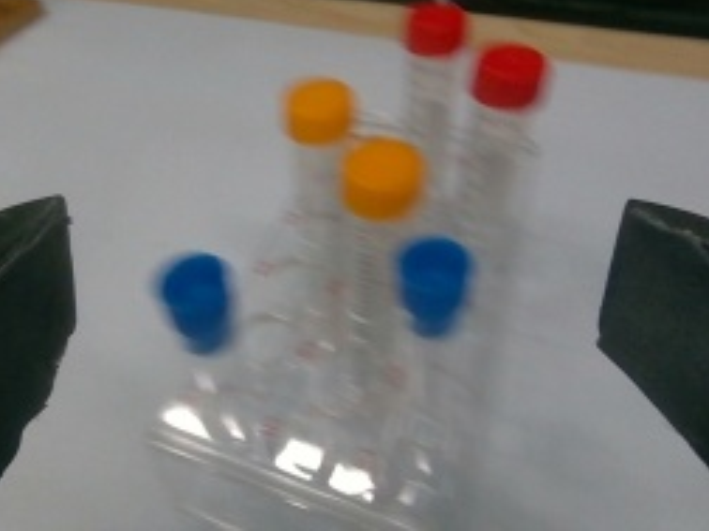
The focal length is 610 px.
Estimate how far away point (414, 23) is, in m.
0.19
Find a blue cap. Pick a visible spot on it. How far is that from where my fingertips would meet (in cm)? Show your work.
Where the fingertips would meet: at (322, 240), depth ≈ 11.2 cm
Blue cap: at (434, 268), depth ≈ 13.1 cm
Forward = object depth - fingertip depth = 13.1 - 11.2 = 1.9 cm
Right of the fingertips ≈ 2.5 cm
Down from the fingertips ≈ 0.7 cm
Total distance = √(forward² + right² + down²) = √(1.9² + 2.5² + 0.7²) = 3.2 cm
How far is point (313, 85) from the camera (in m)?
0.18
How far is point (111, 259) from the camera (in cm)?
30.0
